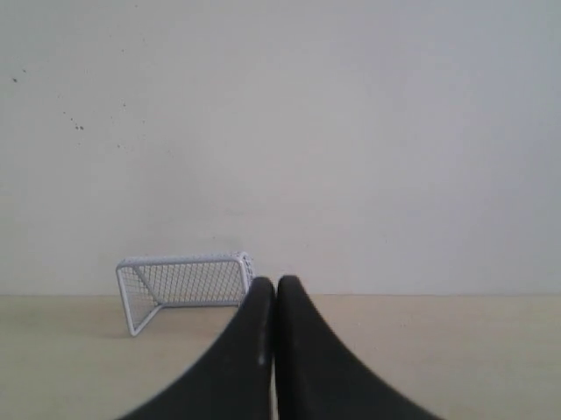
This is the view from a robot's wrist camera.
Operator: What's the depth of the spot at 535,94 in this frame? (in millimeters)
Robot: Approximately 566 millimeters.
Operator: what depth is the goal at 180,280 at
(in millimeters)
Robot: 752 millimeters.
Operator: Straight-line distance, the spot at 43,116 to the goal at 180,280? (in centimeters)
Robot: Looks like 37.2 centimeters.
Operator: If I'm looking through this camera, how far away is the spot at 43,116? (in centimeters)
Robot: Its depth is about 75.9 centimeters.
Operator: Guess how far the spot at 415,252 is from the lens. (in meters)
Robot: Roughly 0.669 meters from the viewpoint.
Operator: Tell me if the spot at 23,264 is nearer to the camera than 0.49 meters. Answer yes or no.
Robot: no
